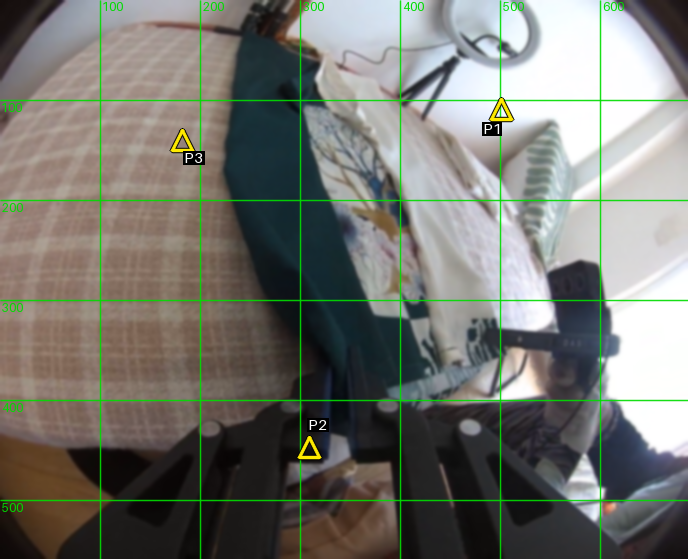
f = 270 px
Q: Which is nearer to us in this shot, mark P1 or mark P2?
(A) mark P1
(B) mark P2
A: B
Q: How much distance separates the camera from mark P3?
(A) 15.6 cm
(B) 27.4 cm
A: A
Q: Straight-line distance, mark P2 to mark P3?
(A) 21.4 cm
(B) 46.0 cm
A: A
